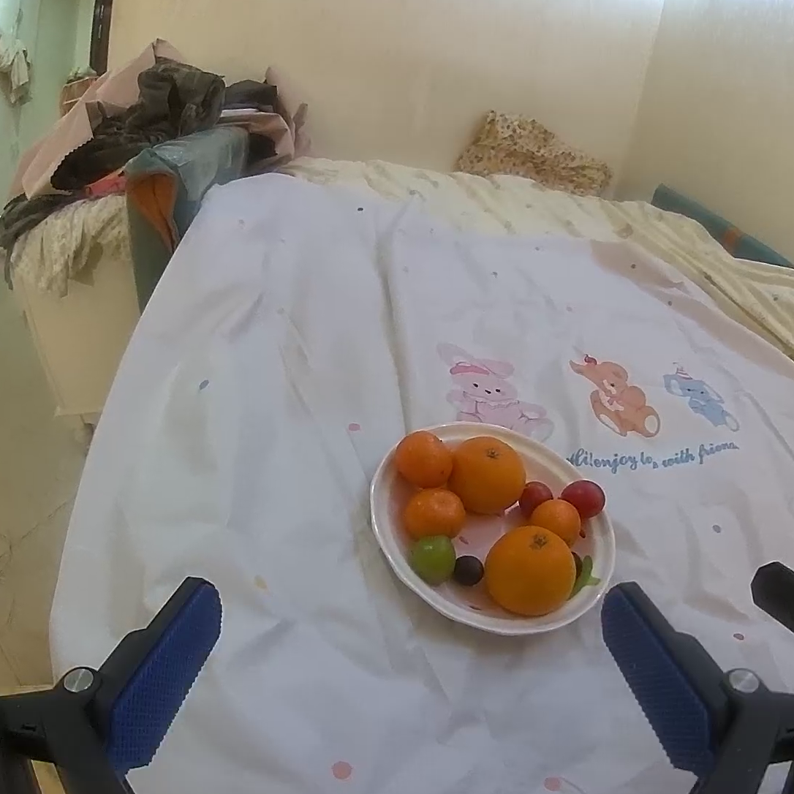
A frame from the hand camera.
For the green fruit @ (433, 554), is its width over 7cm?
No
Measure the straight-line distance from the cream patterned fabric @ (758, 297) to the sheet @ (352, 746). Answer in cm. Number only.
110.7
